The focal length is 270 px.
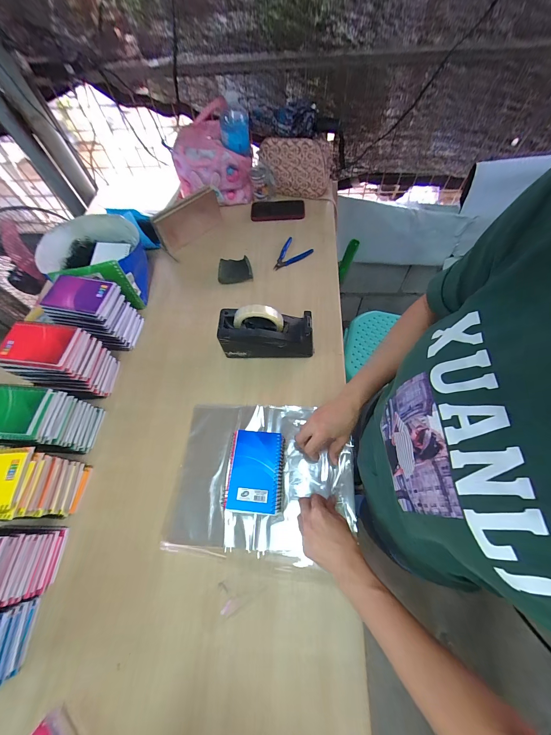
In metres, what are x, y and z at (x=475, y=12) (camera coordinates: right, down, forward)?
(0.553, -0.982, 0.761)

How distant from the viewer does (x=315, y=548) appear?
0.426m

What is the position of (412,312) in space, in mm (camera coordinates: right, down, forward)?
(223, -89, 447)

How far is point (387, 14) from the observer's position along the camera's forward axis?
2.377 ft

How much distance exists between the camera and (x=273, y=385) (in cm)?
68.9

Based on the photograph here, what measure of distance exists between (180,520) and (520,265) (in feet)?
2.016

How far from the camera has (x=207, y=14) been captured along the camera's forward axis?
0.614 meters

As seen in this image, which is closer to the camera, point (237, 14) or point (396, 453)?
point (396, 453)

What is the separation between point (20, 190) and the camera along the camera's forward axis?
111.2 centimetres

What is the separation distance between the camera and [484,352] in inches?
8.51

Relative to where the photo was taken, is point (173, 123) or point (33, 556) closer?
point (33, 556)

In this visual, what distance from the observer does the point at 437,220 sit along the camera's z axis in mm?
1114

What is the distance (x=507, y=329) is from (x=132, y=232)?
2.988 feet

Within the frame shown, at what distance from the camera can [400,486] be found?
28.1 cm

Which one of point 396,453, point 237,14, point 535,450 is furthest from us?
point 237,14

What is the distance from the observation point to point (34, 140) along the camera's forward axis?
907 mm

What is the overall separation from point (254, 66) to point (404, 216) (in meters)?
0.711

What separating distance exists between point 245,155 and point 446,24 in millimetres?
628

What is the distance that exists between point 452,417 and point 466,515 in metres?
0.070

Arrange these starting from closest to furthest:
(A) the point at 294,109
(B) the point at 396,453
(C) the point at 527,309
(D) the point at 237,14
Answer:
(C) the point at 527,309
(B) the point at 396,453
(D) the point at 237,14
(A) the point at 294,109

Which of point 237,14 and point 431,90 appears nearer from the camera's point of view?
point 237,14

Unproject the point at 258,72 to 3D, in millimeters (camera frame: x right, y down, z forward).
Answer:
(-49, -819, 762)

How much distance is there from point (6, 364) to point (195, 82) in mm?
911
